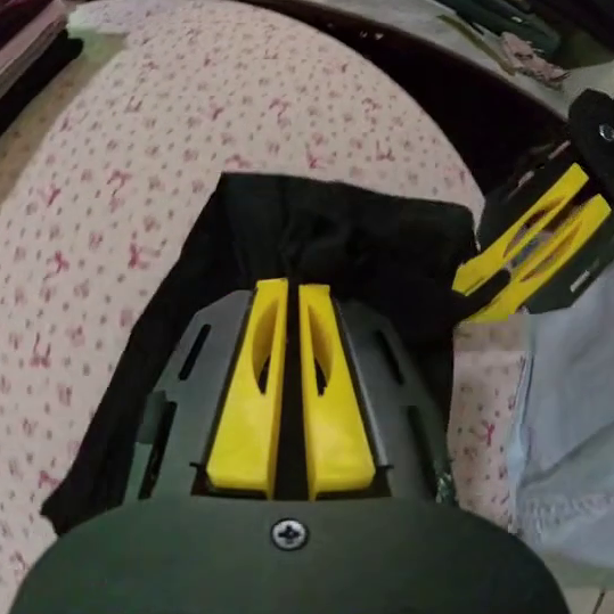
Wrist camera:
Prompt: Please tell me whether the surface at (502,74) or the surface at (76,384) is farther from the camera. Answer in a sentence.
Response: Between the surface at (502,74) and the surface at (76,384), the greater distance from the camera belongs to the surface at (502,74).

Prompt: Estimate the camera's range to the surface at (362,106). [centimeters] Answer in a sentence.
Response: In camera coordinates, the surface at (362,106) has a depth of 43.4 centimeters.

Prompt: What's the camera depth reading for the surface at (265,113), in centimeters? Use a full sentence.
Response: The distance from the camera to the surface at (265,113) comes out to 39.8 centimeters.

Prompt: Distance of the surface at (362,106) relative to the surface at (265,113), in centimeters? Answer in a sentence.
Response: A straight line from the surface at (265,113) to the surface at (362,106) would be 15.5 centimeters long.

